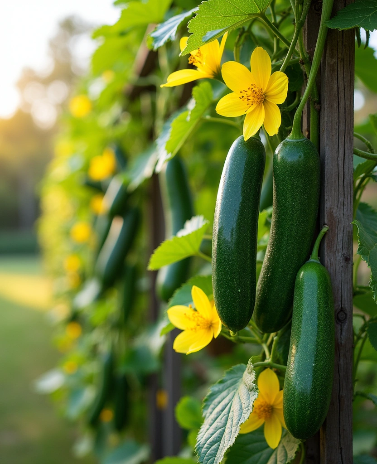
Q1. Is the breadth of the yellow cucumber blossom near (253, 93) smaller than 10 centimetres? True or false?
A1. true

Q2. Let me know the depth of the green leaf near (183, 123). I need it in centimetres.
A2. That's 63.3 centimetres.

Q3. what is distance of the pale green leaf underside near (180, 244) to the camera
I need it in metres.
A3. Roughly 0.632 metres from the viewpoint.

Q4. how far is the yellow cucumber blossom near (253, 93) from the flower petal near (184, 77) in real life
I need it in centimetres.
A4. Roughly 7.7 centimetres in a straight line.

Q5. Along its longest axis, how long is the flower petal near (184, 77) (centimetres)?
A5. My estimate is 4.2 centimetres.

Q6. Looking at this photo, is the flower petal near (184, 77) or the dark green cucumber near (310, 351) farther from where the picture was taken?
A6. The more distant is the flower petal.

